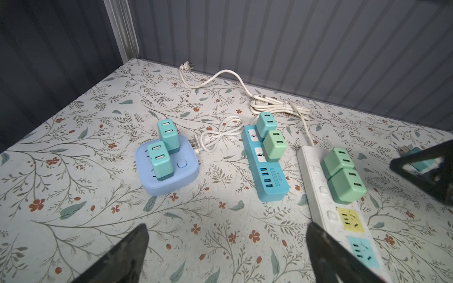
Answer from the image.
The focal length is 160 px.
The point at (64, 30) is 11 cm above the work surface.
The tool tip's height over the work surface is 17 cm.
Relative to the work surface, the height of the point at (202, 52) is 5 cm.
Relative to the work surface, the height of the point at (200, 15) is 15 cm.
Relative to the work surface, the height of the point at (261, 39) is 12 cm.
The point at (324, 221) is 3 cm above the work surface.
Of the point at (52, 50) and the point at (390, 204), the point at (52, 50) is higher.
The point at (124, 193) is 0 cm above the work surface.
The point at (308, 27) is 17 cm above the work surface.
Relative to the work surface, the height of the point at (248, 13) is 17 cm.
